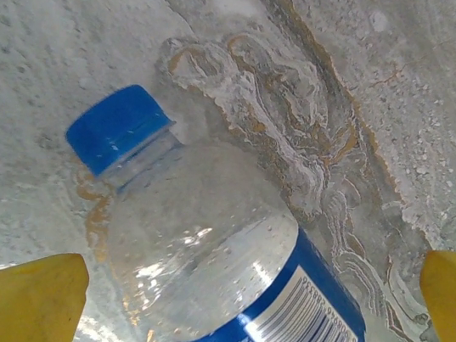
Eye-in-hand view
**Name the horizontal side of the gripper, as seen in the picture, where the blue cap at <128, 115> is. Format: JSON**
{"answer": "left"}

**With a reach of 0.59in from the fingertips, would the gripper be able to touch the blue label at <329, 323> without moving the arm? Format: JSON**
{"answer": false}

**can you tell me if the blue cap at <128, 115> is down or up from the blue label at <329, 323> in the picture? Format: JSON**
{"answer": "up"}

